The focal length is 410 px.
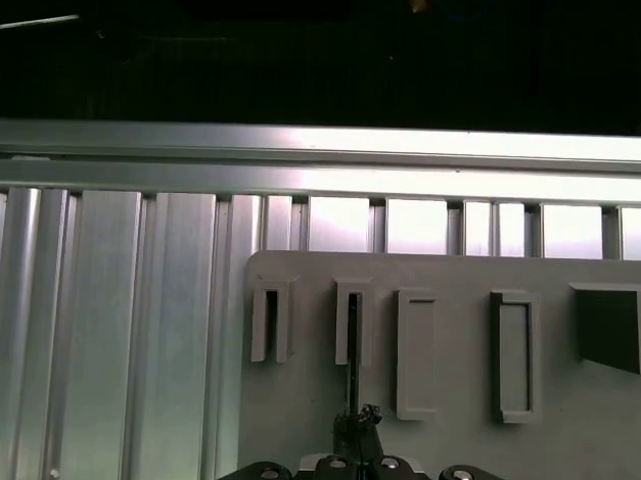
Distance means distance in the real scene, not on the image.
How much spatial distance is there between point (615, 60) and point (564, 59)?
121 millimetres

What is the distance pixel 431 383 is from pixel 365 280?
56 mm

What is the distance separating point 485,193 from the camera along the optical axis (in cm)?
20.7

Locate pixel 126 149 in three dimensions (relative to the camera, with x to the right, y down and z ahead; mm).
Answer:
(-99, -46, 206)

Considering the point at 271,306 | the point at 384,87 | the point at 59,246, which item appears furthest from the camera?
the point at 384,87

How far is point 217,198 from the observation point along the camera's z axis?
207 mm

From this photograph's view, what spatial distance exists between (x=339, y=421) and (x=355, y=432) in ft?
0.06

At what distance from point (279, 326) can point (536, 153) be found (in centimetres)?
15.5

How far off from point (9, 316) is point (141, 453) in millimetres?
96

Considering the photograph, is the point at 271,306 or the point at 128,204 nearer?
the point at 271,306

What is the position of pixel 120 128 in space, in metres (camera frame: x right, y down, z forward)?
(-0.103, -0.057, 0.207)

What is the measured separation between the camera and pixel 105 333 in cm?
20.0

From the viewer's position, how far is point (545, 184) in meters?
0.21

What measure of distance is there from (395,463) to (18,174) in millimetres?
221

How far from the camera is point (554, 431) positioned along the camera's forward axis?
189 mm

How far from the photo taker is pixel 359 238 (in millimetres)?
204

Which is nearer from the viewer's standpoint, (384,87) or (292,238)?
(292,238)

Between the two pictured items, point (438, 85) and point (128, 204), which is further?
point (438, 85)

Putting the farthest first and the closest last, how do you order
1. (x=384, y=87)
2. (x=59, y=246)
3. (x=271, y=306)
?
(x=384, y=87) > (x=59, y=246) > (x=271, y=306)

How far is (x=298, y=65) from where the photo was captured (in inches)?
37.62

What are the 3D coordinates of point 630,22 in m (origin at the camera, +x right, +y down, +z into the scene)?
(0.741, -0.520, 0.980)

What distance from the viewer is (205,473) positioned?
0.642ft

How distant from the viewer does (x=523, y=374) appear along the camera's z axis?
18.3cm
